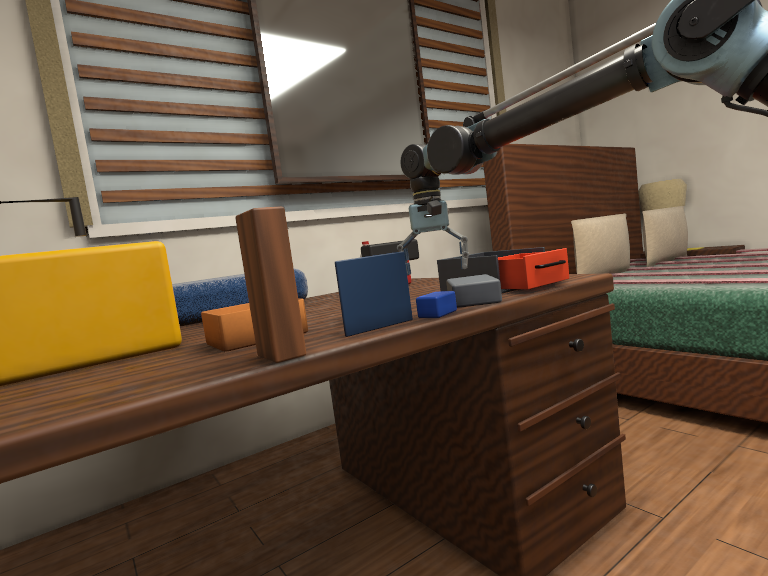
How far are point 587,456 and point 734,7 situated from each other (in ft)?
3.861

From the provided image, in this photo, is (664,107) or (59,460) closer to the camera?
(59,460)

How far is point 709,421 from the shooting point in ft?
6.506

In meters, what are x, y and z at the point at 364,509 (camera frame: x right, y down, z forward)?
(-0.073, 0.824, 1.663)

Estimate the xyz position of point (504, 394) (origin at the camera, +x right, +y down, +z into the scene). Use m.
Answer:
(0.304, 0.269, 1.129)

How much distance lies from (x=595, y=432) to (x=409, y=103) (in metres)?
2.042

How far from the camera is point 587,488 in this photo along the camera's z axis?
1256mm

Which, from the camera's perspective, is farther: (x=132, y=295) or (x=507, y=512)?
(x=507, y=512)

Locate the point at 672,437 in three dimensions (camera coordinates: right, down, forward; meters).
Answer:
(1.218, 0.631, 1.887)

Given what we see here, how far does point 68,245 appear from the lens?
183.3 cm

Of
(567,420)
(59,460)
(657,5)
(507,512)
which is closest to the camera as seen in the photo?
(59,460)

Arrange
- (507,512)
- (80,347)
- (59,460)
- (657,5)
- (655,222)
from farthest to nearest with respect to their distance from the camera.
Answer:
(657,5), (655,222), (507,512), (80,347), (59,460)

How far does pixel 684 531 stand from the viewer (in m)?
1.333

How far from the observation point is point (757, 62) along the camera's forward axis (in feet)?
1.817

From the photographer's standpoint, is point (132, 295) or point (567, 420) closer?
point (132, 295)

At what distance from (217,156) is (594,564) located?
7.101 feet

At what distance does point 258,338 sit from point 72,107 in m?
1.639

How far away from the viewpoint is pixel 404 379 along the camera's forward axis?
1472 mm

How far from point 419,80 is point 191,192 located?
1483mm

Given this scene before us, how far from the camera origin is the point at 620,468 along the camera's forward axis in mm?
1447

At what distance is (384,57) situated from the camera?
8.288 feet

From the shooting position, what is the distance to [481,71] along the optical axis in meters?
3.139

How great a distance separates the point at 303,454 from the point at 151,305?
1.396m
